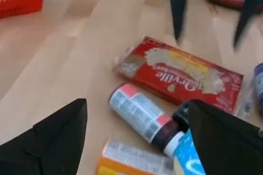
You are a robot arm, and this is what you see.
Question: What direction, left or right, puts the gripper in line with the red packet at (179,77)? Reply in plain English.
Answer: Right, that's it.

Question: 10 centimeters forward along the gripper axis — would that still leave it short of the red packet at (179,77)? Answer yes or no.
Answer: yes

